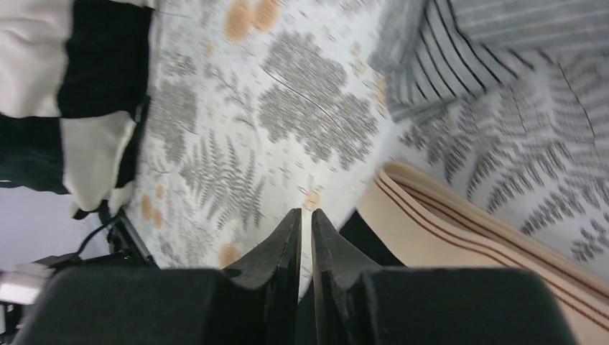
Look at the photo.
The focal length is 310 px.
Input: What's the range from the camera to the point at [373, 248]? Measure in centimeters. No need to be exact. Answer in JSON.
Output: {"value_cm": 20}
Input: Of the point at [497, 243] and the point at [368, 16], is the latter farther from the camera? Answer in JSON.
Output: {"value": true}
Input: Which one's further back, the point at [150, 157] or the point at [21, 112]? Answer in JSON.
Output: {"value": "point at [150, 157]"}
